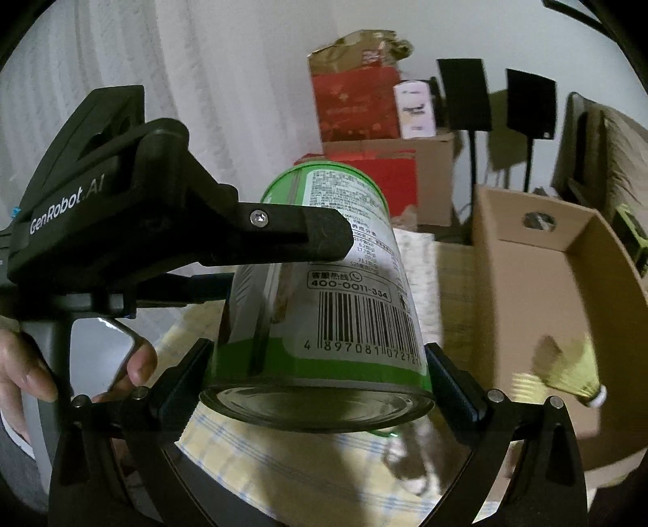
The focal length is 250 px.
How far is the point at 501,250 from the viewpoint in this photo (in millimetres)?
299

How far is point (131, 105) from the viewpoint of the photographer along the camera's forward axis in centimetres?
7.7

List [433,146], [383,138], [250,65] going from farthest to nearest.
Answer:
[383,138] → [433,146] → [250,65]

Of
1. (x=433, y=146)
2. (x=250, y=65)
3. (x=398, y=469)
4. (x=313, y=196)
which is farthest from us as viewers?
(x=433, y=146)

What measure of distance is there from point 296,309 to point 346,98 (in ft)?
2.197

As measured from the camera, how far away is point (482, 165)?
78.4 centimetres

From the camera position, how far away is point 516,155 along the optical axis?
66.8 cm

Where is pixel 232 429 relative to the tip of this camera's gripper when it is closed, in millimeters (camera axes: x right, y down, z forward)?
(-85, 122, 71)

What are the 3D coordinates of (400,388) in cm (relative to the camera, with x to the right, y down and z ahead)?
(2.6, 3.7, 6.9)

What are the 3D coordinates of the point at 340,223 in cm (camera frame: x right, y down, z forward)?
(0.8, -1.6, 8.4)

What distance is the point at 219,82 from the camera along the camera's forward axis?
0.343 meters

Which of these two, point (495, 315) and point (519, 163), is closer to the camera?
point (495, 315)

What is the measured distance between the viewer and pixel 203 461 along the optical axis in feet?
0.564

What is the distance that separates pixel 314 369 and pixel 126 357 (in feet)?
0.290

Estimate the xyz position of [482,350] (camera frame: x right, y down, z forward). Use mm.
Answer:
(144, 71, 174)

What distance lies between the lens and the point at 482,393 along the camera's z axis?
0.063 metres

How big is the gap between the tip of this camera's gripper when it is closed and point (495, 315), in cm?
12.5

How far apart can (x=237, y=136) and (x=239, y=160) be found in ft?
0.168

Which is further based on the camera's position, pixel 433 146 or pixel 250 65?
pixel 433 146

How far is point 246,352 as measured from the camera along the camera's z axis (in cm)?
7.4

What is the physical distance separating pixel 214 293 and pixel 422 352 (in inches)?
5.12

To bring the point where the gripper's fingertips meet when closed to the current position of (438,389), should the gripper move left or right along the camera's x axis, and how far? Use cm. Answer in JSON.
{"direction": "right", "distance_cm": 4.7}

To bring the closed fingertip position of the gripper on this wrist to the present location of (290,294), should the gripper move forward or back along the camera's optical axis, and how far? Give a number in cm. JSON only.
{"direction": "back", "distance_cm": 4.8}

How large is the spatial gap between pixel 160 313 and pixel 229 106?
478mm

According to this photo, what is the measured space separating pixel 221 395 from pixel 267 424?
0.050 m

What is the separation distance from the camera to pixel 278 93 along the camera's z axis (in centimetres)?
44.8

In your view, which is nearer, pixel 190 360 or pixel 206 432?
pixel 190 360
